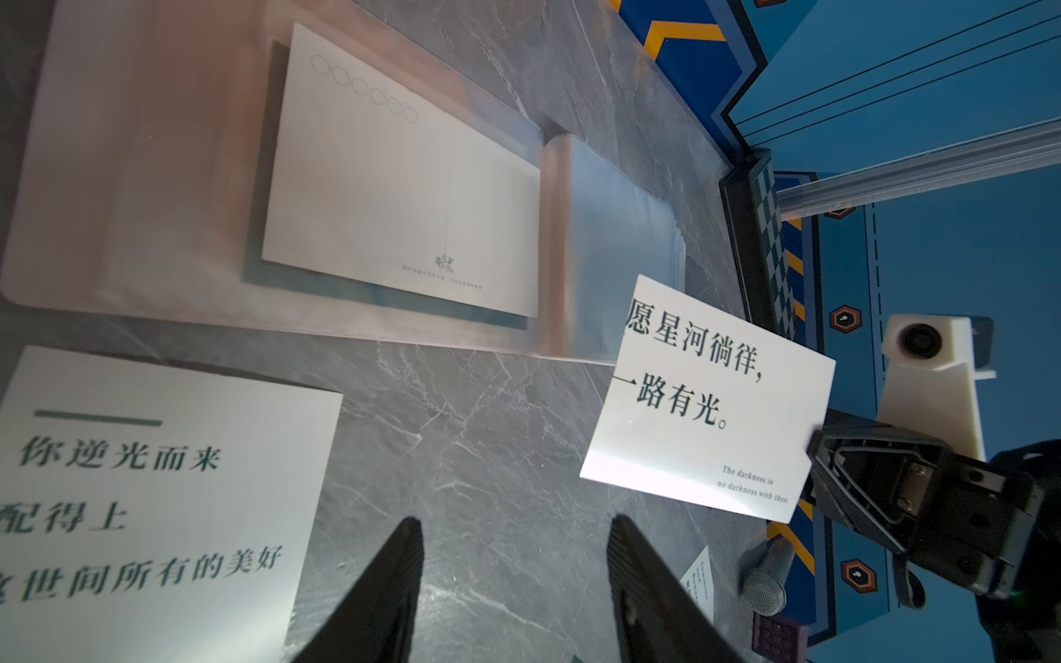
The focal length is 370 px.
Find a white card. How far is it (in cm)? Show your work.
Pixel: (713, 450)
Endpoints: (686, 500), (739, 319)
Size in pixels = √((739 − 686)² + (500 − 319)²) = 189 px
Actual size ≈ 9.2 cm
Depth = focal length × actual size / size in pixels = 370 × 9.2 / 189 = 18.0 cm
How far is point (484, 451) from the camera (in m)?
0.224
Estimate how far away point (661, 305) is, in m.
0.179
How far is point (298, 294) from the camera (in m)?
0.150
